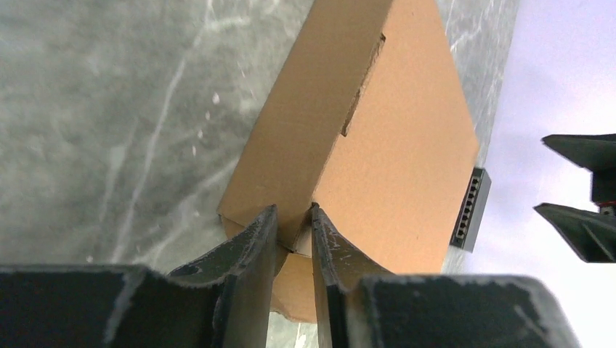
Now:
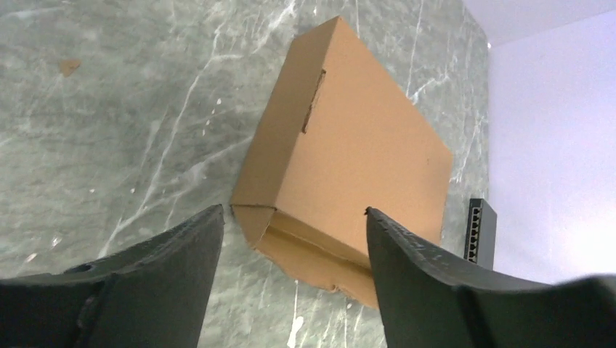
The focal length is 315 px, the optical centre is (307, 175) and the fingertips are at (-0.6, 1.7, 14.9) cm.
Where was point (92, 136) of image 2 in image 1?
[4, 194]
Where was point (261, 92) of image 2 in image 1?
[275, 75]
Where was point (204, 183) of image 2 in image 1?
[196, 223]
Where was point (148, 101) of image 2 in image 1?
[102, 116]
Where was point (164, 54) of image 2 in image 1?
[124, 26]
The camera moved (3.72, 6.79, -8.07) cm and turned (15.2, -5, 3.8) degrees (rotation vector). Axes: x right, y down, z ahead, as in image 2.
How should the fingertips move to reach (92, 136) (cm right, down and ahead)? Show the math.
Match in image 1: (4, 194)
Lens distortion: small
Without the rotation = (4, 194) rotated by (-15.2, 5, -3.8) degrees = (42, 296)
Shift in y = 296 - 136 = 160 px
Pixels from centre = 296 - 175 = 121 px
Depth = (focal length · move down - pixels from centre · move ahead) / shift = (315 · 6.79 - 121 · (-8.07)) / 160 = (2138.85 - (-976.47)) / 160 = 3115.32 / 160 = 19.5 cm
Right of the camera ≈ -13.5 cm
Down from the camera ≈ -2.5 cm
From the fingertips = (right, down, depth) - fingertips = (-13.5, -2.5, 19.5) - (-0.6, 1.7, 14.9) = (-12.9, -4.2, 4.6) cm
Between the fingers? no
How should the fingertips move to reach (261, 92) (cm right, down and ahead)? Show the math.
Match in image 1: (275, 75)
Lens distortion: small
Without the rotation = (275, 75) rotated by (-15.2, 5, -3.8) degrees = (300, 163)
Shift in y = 163 - 92 = 71 px
Pixels from centre = 163 - 175 = -12 px
Depth = (focal length · move down - pixels from centre · move ahead) / shift = (315 · 6.79 - (-12) · (-8.07)) / 71 = (2138.85 - 96.84) / 71 = 2042.01 / 71 = 28.8 cm
Right of the camera = (x - centre x) · depth / focal length = (261 - 307) · 28.8 / 315 = -4.2 cm
Down from the camera = (y - centre y) · depth / focal length = (92 - 175) · 28.8 / 315 = -7.6 cm
From the fingertips = (right, down, depth) - fingertips = (-4.2, -7.6, 28.8) - (-0.6, 1.7, 14.9) = (-3.6, -9.3, 13.9) cm
Between the fingers? no
